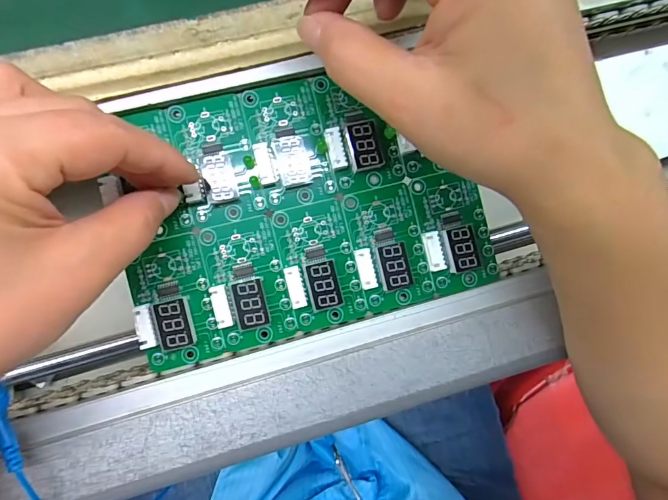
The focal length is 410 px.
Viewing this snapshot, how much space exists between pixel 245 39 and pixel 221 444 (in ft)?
0.619

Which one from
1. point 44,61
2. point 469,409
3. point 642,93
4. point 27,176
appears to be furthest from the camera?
point 469,409

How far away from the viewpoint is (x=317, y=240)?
0.675 feet

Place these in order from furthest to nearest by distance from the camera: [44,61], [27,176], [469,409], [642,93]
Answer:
1. [469,409]
2. [642,93]
3. [44,61]
4. [27,176]

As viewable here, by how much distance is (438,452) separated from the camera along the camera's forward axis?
35.9 centimetres

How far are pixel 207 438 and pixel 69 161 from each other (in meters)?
0.131

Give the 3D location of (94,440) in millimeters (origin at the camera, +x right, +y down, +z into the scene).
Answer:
(-107, 86, 182)

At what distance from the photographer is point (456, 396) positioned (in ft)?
1.210

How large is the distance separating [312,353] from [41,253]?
0.391 feet

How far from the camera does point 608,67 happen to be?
0.934ft

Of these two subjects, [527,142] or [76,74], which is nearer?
[527,142]

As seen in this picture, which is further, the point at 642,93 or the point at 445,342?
the point at 642,93

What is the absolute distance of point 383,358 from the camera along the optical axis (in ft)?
0.645

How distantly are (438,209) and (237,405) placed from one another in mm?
139

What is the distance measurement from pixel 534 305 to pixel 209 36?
20.3cm

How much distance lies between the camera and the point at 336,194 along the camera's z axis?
208 mm

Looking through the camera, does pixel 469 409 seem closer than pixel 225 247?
No

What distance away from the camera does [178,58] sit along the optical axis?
188 mm

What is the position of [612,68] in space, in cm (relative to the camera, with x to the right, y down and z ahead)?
(19.5, -12.7, 28.5)

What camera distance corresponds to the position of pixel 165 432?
18.5 centimetres

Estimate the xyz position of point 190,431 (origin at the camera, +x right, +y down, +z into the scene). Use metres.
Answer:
(-0.066, 0.083, 0.186)

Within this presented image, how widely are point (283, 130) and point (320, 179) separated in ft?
0.100

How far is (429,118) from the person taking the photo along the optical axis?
13.5cm
